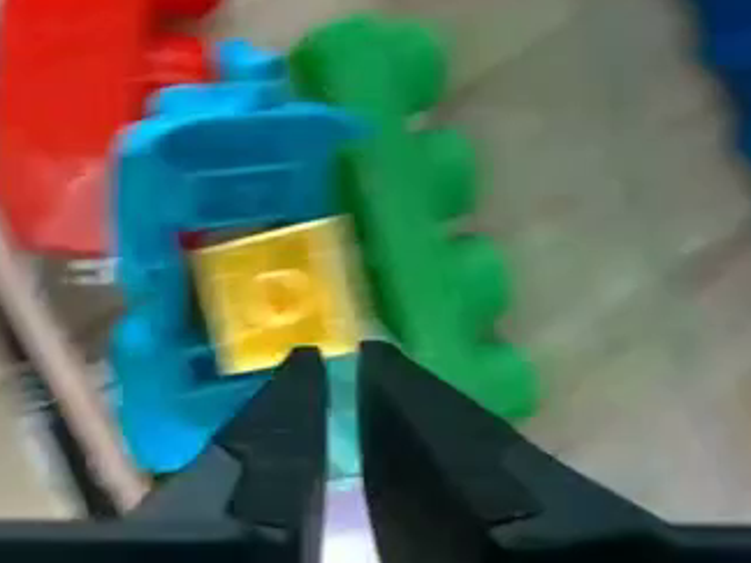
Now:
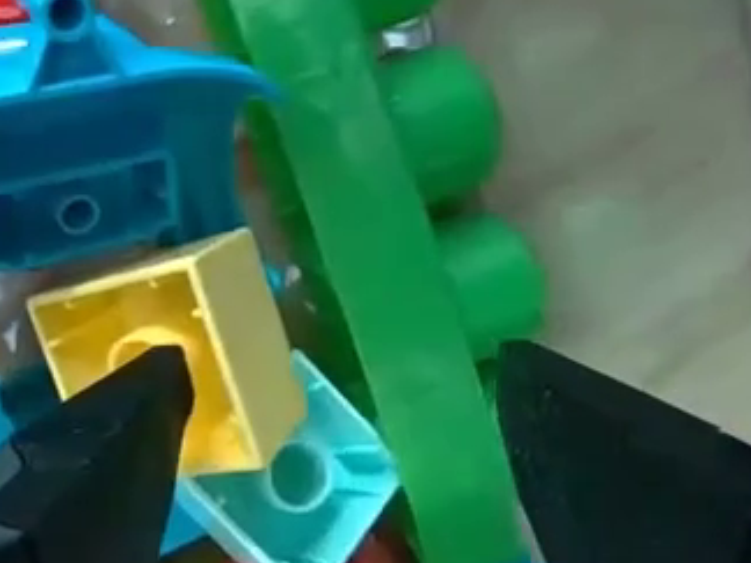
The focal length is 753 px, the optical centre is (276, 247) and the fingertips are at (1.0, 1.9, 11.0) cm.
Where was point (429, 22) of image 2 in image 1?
[436, 116]
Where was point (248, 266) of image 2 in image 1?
[343, 238]
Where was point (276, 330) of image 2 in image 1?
[356, 280]
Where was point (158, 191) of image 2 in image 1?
[289, 188]
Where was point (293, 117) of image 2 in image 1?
[367, 156]
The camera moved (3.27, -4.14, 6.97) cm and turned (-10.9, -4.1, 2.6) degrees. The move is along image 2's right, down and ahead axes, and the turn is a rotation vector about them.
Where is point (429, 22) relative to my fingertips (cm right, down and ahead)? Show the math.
Same point in image 1: (436, 116)
Lens distortion: small
With the camera's turn undone = (436, 116) rotated by (10.9, 4.1, -2.6) degrees = (494, -52)
Parallax in y = -52 - 22 = -74 px
Pixels from centre = -52 - 247 = -299 px
Depth = (focal length * move down - pixels from centre * move ahead) / parallax = (753 * (-4.14) - (-299) * 6.97) / (-74) = (-3117.42 - (-2084.03)) / (-74) = -1033.39 / (-74) = 14.0 cm
Right of the camera = (x - centre x) * depth / focal length = (429 - 276) * 14.0 / 753 = 2.8 cm
Down from the camera = (y - centre y) * depth / focal length = (22 - 247) * 14.0 / 753 = -4.2 cm
From the fingertips = (right, down, depth) - fingertips = (2.8, -4.2, 14.0) - (1.0, 1.9, 11.0) = (1.8, -6.1, 3.0) cm
Between the fingers? no
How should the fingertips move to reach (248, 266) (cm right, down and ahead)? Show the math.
Same point in image 1: (343, 238)
Lens distortion: small
With the camera's turn undone = (343, 238) rotated by (10.9, 4.1, -2.6) degrees = (396, 87)
Parallax in y = 87 - 266 = -179 px
Pixels from centre = 87 - 247 = -160 px
Depth = (focal length * move down - pixels from centre * move ahead) / parallax = (753 * (-4.14) - (-160) * 6.97) / (-179) = (-3117.42 - (-1115.2)) / (-179) = -2002.22 / (-179) = 11.2 cm
Right of the camera = (x - centre x) * depth / focal length = (248 - 276) * 11.2 / 753 = -0.4 cm
Down from the camera = (y - centre y) * depth / focal length = (266 - 247) * 11.2 / 753 = 0.3 cm
From the fingertips = (right, down, depth) - fingertips = (-0.4, 0.3, 11.2) - (1.0, 1.9, 11.0) = (-1.4, -1.6, 0.2) cm
Between the fingers? maybe
